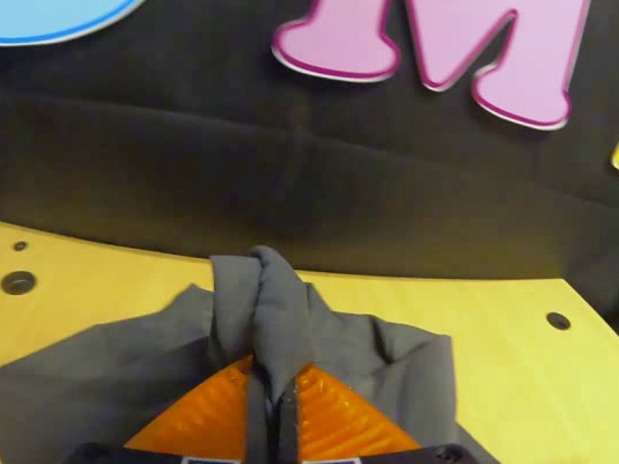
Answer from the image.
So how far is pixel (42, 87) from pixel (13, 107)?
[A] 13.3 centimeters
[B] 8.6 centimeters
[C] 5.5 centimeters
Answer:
[C]
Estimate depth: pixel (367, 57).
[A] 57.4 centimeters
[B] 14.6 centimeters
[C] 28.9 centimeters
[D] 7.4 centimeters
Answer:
[C]
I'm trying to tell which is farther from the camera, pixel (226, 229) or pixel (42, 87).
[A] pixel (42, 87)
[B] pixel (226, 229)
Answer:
[B]
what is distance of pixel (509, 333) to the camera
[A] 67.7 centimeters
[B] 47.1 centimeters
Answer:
[B]
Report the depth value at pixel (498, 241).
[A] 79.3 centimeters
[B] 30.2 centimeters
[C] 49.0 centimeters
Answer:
[C]
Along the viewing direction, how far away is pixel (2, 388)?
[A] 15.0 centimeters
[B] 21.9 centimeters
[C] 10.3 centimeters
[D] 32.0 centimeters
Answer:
[B]
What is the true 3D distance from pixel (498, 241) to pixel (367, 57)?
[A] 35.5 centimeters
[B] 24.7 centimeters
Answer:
[A]
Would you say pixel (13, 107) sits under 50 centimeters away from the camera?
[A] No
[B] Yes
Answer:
[B]
